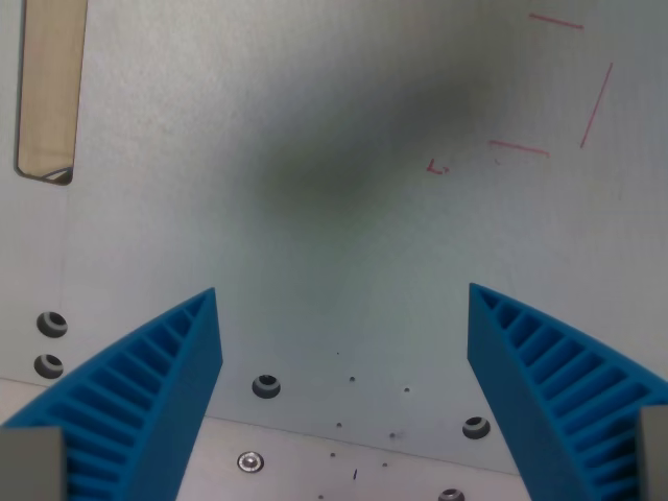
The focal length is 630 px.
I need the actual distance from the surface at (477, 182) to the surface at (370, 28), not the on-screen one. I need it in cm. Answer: The actual distance between the surface at (477, 182) and the surface at (370, 28) is close to 10.4 cm.
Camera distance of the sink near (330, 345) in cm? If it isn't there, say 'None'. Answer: None
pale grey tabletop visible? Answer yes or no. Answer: Yes
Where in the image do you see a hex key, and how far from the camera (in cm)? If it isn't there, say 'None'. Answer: None
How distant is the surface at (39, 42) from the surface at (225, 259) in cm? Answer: From the surface at (225, 259) to the surface at (39, 42) it is 15.1 cm.
